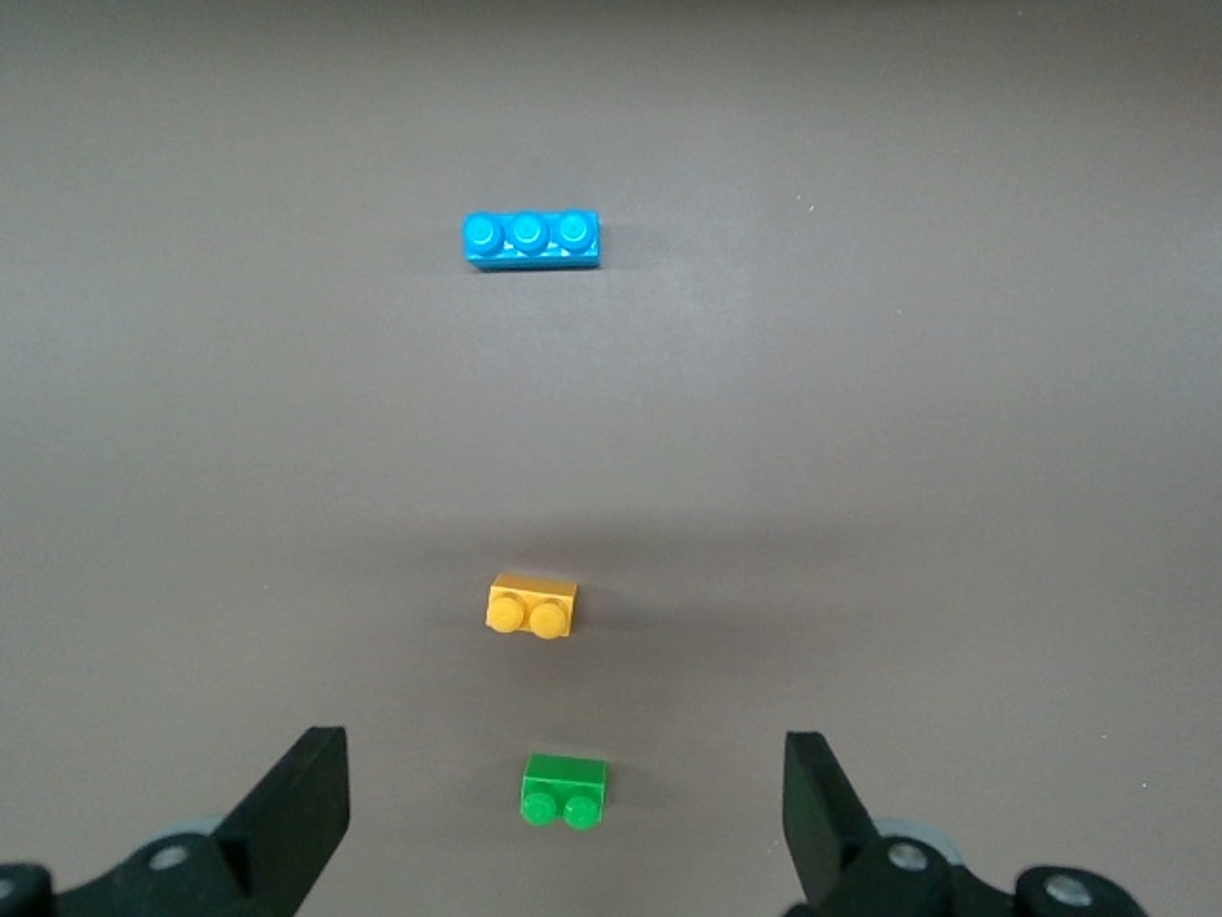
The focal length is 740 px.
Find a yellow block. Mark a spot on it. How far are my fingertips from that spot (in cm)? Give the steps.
Where the fingertips would meet: at (570, 746), depth ≈ 16.4 cm
Yellow block: at (531, 608), depth ≈ 54.9 cm
Forward = object depth − fingertip depth = 54.9 − 16.4 = 38.5 cm
Right of the fingertips ≈ -5.3 cm
Down from the fingertips ≈ 4.3 cm
Distance = √(forward² + right² + down²) = √(38.5² + (-5.3)² + 4.3²) = 39.1 cm
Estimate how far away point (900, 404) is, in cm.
56.5
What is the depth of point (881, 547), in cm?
57.7
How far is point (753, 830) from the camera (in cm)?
60.4
